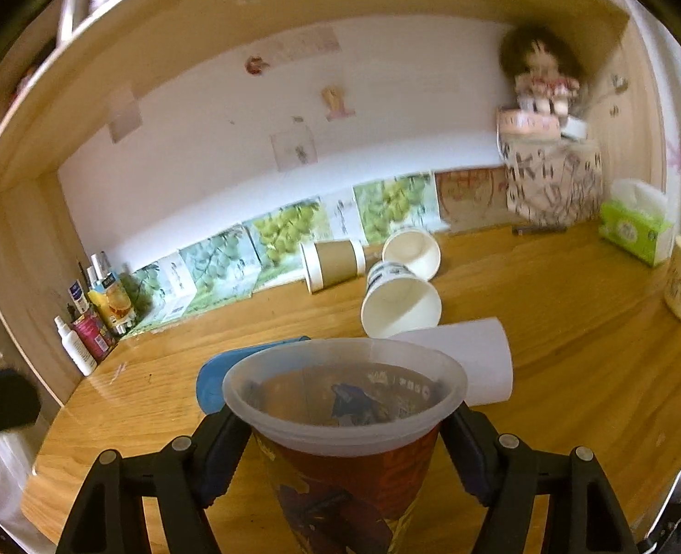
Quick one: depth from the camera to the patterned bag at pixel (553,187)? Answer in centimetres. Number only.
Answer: 37
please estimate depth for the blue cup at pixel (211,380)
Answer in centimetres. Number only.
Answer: 20
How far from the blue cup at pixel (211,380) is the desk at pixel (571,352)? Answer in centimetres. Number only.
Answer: 32
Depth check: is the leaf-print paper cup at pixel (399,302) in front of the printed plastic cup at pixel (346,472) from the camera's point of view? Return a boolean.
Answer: false
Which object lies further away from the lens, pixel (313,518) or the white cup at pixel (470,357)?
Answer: white cup at pixel (470,357)
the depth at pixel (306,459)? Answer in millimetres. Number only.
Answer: 65
